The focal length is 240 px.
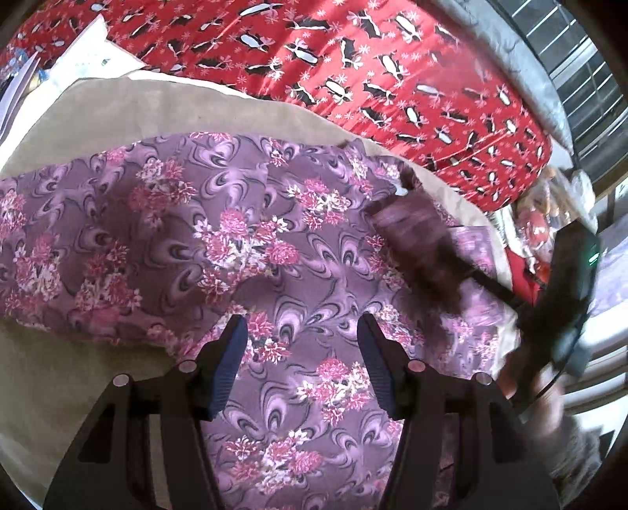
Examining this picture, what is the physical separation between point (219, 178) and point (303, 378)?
0.173 m

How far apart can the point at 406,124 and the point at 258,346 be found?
1.418ft

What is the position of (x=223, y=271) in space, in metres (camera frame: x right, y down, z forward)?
(-0.057, 0.011, 0.164)

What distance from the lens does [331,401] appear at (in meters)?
0.163

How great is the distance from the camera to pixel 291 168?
224mm

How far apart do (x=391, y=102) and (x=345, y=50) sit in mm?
123

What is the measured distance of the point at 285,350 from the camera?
0.538ft

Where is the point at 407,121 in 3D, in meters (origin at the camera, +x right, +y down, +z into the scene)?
(0.190, -0.246, 0.364)

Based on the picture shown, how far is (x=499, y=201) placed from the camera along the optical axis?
500 millimetres

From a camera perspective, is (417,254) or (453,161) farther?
(453,161)

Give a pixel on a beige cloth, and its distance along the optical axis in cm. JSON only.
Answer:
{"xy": [157, 110], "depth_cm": 18.9}

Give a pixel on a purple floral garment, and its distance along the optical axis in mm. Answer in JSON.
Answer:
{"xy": [243, 251], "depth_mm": 177}

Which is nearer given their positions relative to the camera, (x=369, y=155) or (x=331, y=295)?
(x=331, y=295)

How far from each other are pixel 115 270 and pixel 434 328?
309mm

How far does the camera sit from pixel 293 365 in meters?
0.162

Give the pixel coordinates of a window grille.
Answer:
(569,58)

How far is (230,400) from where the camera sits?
132 mm

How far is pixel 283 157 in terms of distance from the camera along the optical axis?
223mm

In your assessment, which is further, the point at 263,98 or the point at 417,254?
the point at 263,98

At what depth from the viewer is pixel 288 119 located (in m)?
0.260
